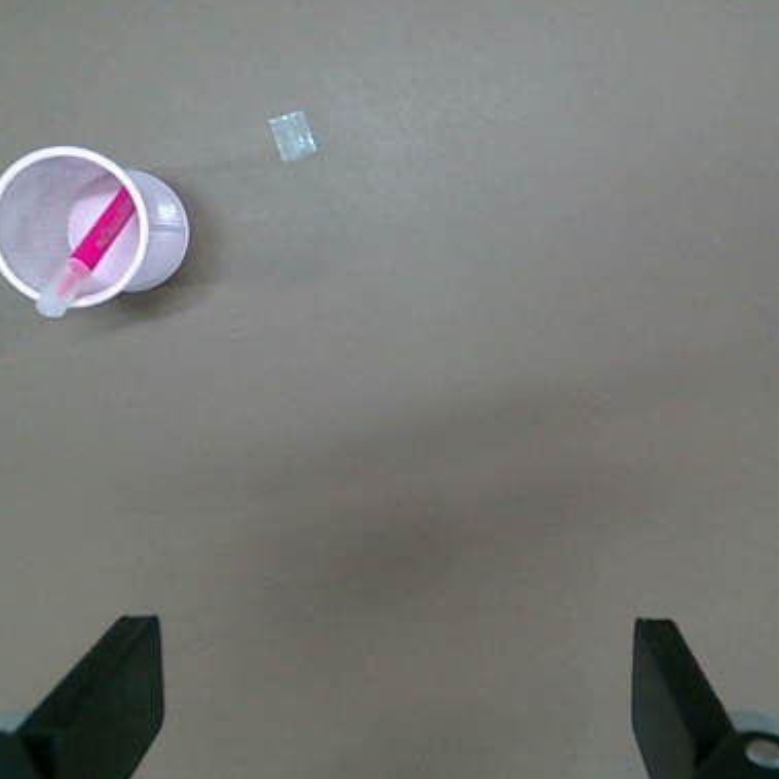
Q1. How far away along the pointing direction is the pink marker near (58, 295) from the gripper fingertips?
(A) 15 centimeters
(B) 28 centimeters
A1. (B)

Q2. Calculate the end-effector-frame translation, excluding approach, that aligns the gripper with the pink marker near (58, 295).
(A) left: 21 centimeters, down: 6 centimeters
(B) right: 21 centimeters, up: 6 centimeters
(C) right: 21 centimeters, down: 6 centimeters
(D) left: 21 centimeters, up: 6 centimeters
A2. (D)

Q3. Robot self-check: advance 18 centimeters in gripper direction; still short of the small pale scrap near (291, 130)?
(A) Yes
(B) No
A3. (A)

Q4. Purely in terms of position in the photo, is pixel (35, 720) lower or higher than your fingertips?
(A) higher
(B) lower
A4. (B)

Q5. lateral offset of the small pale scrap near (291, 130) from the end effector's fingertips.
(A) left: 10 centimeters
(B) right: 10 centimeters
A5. (A)

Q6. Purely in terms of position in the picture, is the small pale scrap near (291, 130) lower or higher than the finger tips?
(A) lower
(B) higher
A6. (B)

